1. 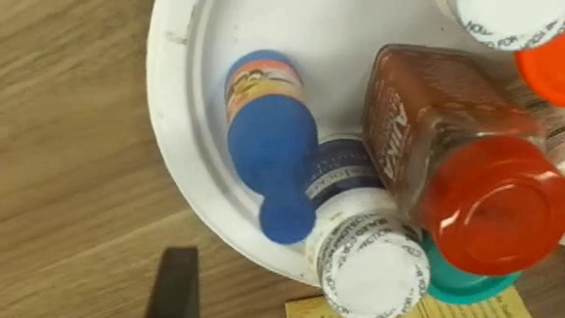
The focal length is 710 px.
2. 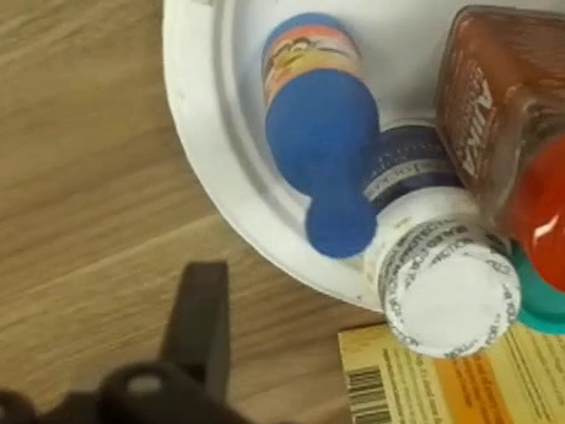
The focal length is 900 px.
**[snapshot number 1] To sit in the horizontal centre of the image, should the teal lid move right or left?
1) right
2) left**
2) left

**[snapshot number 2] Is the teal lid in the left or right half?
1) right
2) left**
1) right

